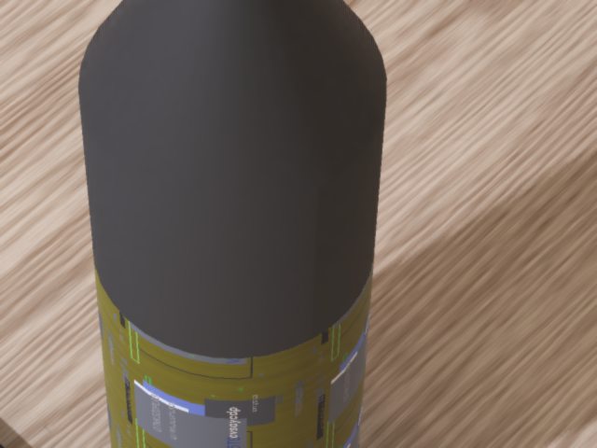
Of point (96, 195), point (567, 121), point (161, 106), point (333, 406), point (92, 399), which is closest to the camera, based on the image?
point (161, 106)

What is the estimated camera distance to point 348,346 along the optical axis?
0.73 m

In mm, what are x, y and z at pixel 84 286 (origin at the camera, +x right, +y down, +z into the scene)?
(-83, 24, 902)

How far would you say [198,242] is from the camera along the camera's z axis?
65.4cm

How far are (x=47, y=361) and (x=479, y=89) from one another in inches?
8.53

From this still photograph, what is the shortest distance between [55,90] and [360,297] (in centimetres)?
27.9

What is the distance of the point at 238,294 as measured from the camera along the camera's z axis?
0.67 meters

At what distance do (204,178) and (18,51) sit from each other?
35.2cm

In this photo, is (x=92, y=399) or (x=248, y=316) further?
(x=92, y=399)

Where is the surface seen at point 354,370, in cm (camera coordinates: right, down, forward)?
(1.8, 4.7, 75.1)

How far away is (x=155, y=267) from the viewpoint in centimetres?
67.3

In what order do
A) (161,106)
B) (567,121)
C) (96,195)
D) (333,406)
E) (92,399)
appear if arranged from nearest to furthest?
(161,106) < (96,195) < (333,406) < (92,399) < (567,121)

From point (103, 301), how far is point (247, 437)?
64 mm

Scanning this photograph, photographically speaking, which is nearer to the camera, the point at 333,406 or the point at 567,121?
the point at 333,406

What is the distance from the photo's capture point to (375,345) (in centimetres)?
88.9

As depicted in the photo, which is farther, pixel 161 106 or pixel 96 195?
pixel 96 195

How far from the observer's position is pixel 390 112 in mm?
955

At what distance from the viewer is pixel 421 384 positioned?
88.0cm

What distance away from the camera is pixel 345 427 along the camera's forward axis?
0.78 m

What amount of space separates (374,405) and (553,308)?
0.272 ft

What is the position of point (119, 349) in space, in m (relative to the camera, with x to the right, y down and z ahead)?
(-0.056, 0.039, 0.731)

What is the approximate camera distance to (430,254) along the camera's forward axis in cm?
91.4

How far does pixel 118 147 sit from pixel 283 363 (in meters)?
0.10
